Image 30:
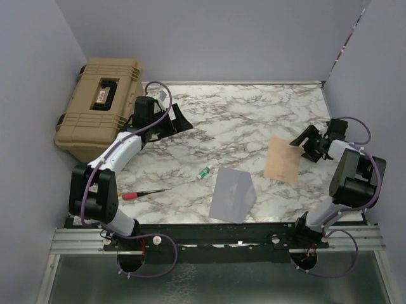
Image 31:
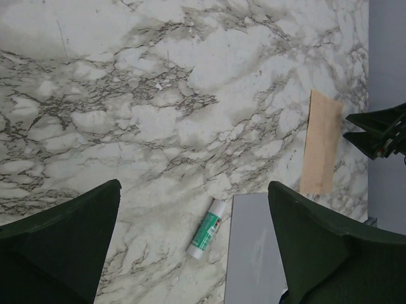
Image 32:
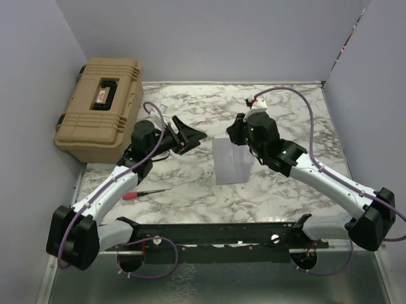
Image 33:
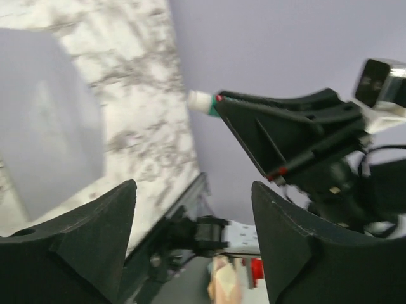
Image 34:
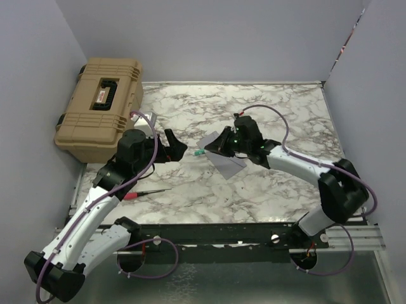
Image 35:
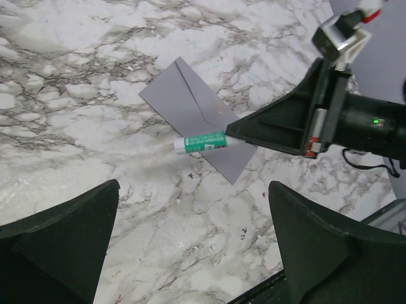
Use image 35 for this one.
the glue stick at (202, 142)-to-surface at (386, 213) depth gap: 0.36 metres
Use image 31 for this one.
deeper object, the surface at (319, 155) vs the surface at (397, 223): the surface at (397, 223)
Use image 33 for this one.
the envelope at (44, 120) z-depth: 0.32 metres
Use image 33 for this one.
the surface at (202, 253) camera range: 0.55 metres
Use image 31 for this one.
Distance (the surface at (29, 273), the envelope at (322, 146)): 0.56 metres
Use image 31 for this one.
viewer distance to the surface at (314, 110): 0.51 metres
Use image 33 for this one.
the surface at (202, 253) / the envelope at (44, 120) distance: 0.41 metres
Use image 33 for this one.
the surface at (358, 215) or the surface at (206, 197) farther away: the surface at (206, 197)
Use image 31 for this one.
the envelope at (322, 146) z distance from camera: 0.54 metres
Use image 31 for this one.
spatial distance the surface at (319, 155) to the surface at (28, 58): 0.52 metres
